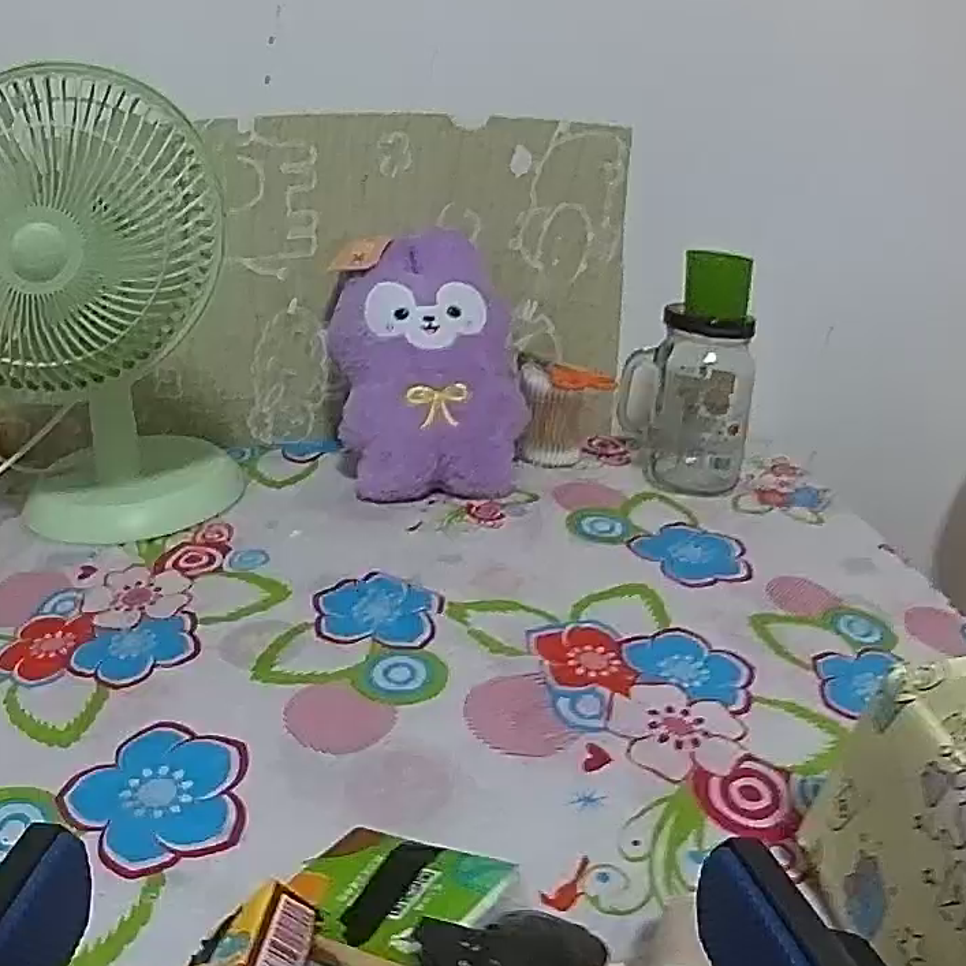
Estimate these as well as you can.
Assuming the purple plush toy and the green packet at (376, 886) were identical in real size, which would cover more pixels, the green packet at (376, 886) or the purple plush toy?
The green packet
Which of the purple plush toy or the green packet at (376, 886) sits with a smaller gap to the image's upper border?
The purple plush toy
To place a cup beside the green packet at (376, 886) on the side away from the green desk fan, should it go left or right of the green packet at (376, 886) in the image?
Right
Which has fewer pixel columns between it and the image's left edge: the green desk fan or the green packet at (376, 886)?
The green desk fan
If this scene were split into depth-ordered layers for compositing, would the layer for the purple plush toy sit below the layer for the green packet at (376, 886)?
Yes
